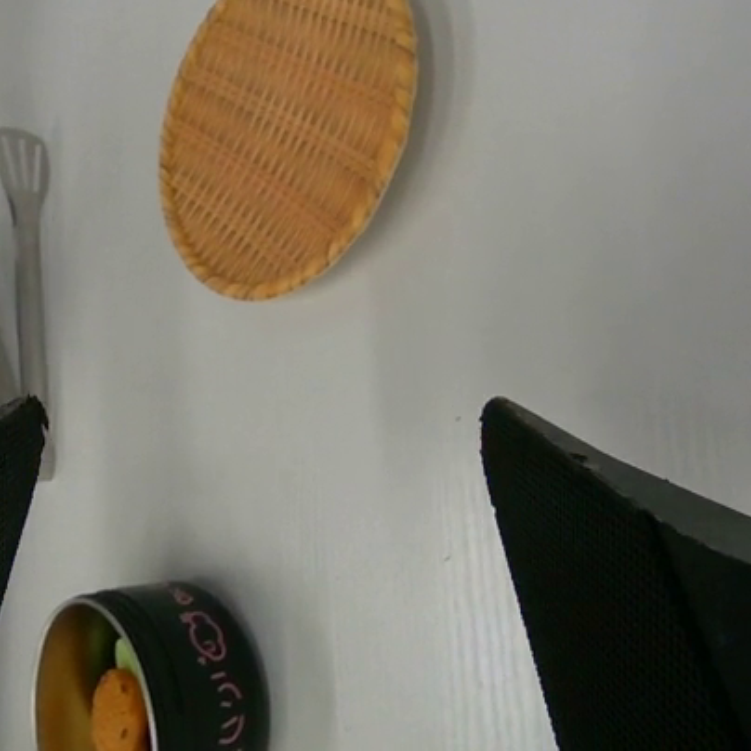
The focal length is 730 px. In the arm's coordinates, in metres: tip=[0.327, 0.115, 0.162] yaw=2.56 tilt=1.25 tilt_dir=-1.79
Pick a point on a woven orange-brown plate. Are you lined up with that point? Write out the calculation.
Woven orange-brown plate: at (294, 92)
Going straight down, the gripper lands at: (580, 434)
Offset right in the picture: about -0.121 m
Offset up in the picture: about 0.171 m
Picture right, in the arm's axes = (cos(yaw), sin(yaw)) = (cos(2.56), sin(2.56)) = (-0.836, 0.549)
Picture up, in the arm's axes = (-sin(yaw), cos(yaw)) = (-0.549, -0.836)
Move = offset right * picture right + offset up * picture up = -0.121 * (-0.836, 0.549) + 0.171 * (-0.549, -0.836) = (0.007, -0.209) m
Target = tip + move = (0.327, 0.115) + (0.007, -0.209) = (0.334, -0.094) m
Length of the move = sqrt(0.007^2 + (-0.209)^2) = 0.209 m
Lined up (within 0.02 m)? 0.209 >= 0.02, so no
